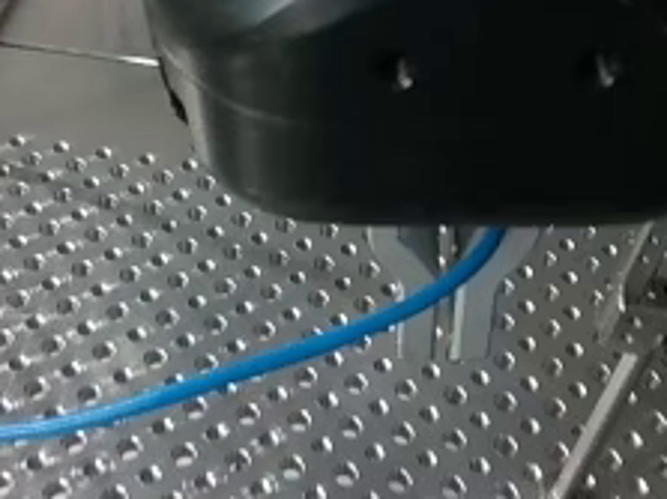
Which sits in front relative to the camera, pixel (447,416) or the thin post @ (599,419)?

The thin post @ (599,419).

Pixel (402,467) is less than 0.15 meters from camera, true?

No.

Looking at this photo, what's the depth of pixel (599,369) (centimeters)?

Approximately 36.0 centimeters.

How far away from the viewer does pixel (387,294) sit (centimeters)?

Approximately 38.5 centimeters.

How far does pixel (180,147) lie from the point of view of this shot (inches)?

Approximately 17.4 inches.

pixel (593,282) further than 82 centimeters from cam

No.

